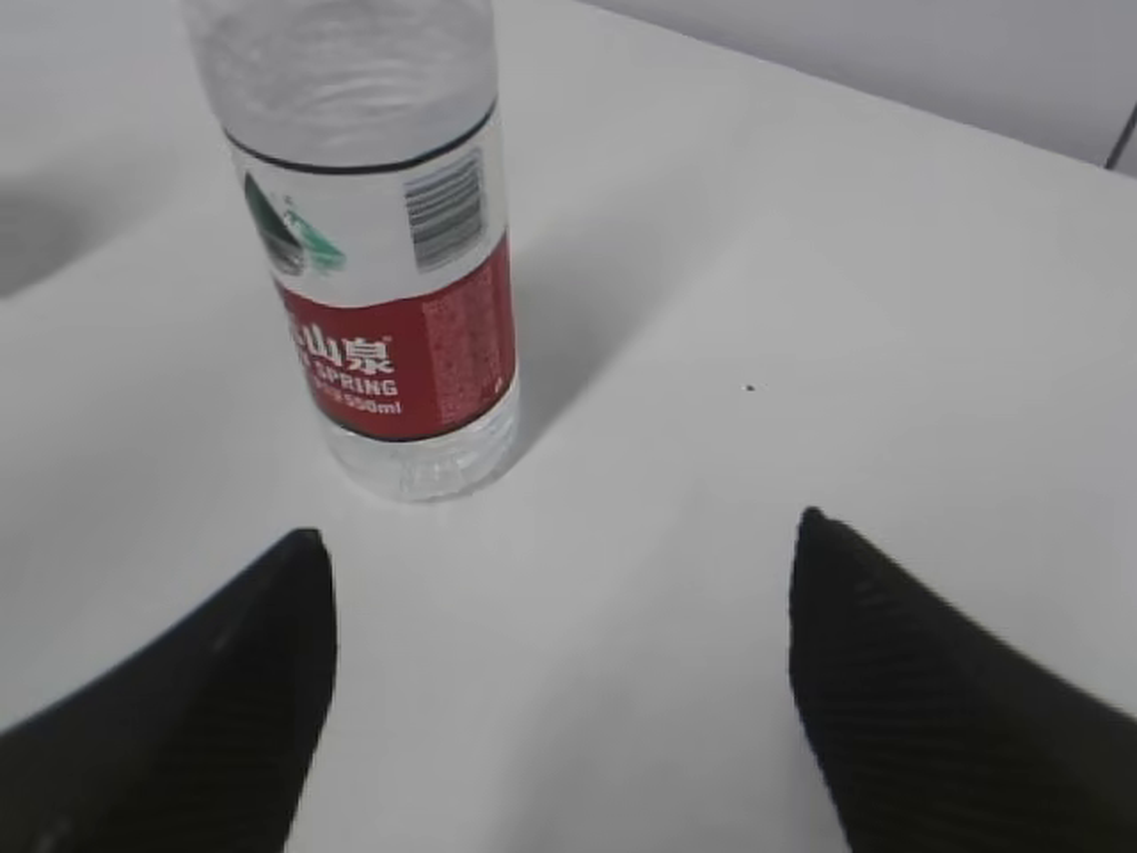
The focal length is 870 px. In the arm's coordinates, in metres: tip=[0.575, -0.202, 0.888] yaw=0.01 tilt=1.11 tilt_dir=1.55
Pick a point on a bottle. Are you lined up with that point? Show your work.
Bottle: pixel (357, 105)
Going straight down, the gripper lands at: (530, 801)
Error right in the image ≈ -0.038 m
Error up in the image ≈ 0.092 m
Image right, in the arm's axes = (cos(yaw), sin(yaw)) = (cos(0.01), sin(0.01)) = (1.000, 0.010)
Image up, in the arm's axes = (-sin(yaw), cos(yaw)) = (-0.010, 1.000)
Move = error right * image right + error up * image up = -0.038 * (1.000, 0.010) + 0.092 * (-0.010, 1.000) = (-0.039, 0.092) m
Target = tip + move = (0.575, -0.202) + (-0.039, 0.092) = (0.536, -0.110) m
Length of the move = sqrt((-0.039)^2 + 0.092^2) = 0.100 m
Lined up (within 0.02 m)? 0.100 >= 0.02, so no
